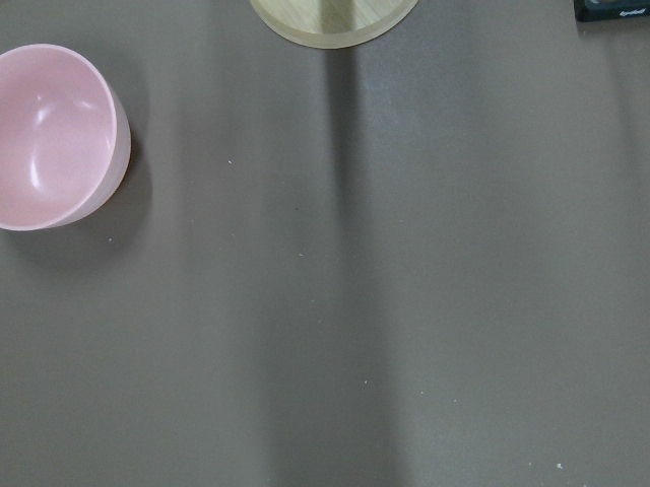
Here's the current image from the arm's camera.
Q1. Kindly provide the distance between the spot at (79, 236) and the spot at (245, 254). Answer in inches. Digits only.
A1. 5.5

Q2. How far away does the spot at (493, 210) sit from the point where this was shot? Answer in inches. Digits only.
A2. 13.0

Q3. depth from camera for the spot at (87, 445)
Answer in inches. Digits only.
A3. 14.1

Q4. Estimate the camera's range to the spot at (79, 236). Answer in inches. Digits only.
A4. 14.9

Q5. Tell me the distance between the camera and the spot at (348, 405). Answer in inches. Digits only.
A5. 13.1

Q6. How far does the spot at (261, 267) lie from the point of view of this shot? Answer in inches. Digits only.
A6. 13.9

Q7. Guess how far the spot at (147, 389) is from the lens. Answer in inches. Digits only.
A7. 14.0

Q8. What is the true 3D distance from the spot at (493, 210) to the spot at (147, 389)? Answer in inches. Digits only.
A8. 11.3

